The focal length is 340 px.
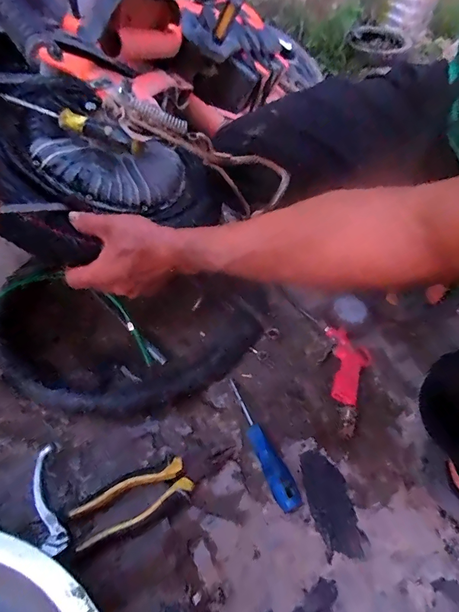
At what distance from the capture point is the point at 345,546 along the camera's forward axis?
0.372 m

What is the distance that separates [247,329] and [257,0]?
1949 mm

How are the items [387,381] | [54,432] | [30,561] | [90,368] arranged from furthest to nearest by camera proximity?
[387,381]
[90,368]
[54,432]
[30,561]

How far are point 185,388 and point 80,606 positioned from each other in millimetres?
259

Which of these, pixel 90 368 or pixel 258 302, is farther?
pixel 258 302

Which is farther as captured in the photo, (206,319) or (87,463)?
(206,319)

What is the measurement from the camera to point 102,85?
41.6 cm

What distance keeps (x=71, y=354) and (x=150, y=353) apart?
0.107 m

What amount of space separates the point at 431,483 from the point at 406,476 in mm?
31

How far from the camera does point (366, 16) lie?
1.867m

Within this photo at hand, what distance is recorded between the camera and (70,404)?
17.67 inches

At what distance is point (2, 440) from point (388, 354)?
55.6 centimetres

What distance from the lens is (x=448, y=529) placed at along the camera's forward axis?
1.288ft

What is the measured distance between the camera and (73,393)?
45.7 cm

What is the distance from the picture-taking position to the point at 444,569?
368 mm

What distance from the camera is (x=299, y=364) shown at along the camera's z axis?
20.42 inches

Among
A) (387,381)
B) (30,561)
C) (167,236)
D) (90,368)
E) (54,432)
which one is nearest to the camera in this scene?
(30,561)

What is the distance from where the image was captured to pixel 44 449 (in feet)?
1.338

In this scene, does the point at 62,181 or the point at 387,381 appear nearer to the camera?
the point at 62,181

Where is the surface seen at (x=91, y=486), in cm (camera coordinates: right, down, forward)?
(-15.7, 20.5, 39.1)

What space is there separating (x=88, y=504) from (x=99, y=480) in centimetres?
4.0

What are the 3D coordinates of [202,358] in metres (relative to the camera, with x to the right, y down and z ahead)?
(-0.041, 0.078, 0.510)

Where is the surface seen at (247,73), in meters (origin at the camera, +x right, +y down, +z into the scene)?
(0.038, -0.502, 0.743)
